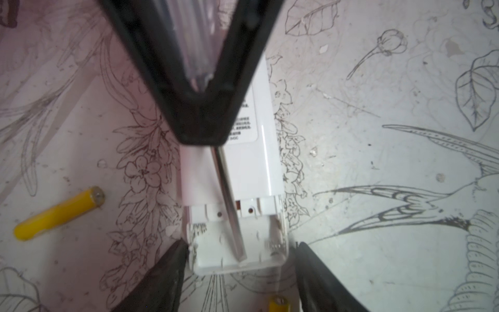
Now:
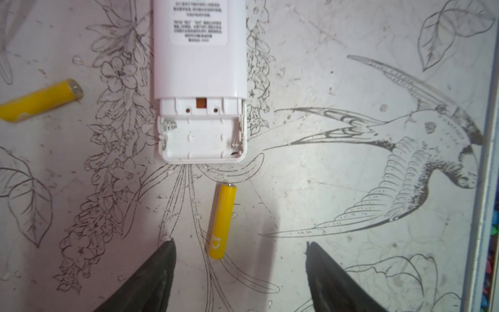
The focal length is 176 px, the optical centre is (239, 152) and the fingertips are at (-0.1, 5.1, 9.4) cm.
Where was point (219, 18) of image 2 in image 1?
[246, 113]
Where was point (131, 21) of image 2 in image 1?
[156, 119]
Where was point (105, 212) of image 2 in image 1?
out of view
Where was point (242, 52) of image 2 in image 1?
[274, 145]
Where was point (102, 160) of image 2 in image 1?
[120, 275]
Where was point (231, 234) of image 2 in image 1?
out of view
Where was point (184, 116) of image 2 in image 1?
[216, 221]
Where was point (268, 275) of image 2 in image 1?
out of view
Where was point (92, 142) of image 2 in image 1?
[110, 253]
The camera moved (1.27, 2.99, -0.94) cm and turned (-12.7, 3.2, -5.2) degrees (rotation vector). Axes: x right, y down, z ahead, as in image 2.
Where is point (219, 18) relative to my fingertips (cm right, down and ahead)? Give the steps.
In image 1: (246, 113)
Lens distortion: small, but non-square pixels can throw off triangulation
Depth by eye ≈ 10.0 cm
Right of the camera ≈ -1.1 cm
Down from the camera ≈ -7.1 cm
From the fingertips = (right, down, depth) − fingertips = (-1.1, -7.1, 10.0) − (-0.1, 5.1, 9.4) = (-1.0, -12.2, 0.6) cm
Between the fingers? no
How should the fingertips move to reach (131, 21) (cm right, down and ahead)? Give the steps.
In image 1: (156, 119)
Lens distortion: small, but non-square pixels can throw off triangulation
Depth by eye ≈ 11.3 cm
Right of the camera ≈ -6.9 cm
Down from the camera ≈ -7.9 cm
From the fingertips = (right, down, depth) − fingertips = (-6.9, -7.9, 11.3) − (-0.1, 5.1, 9.4) = (-6.8, -13.0, 1.9) cm
Between the fingers? no
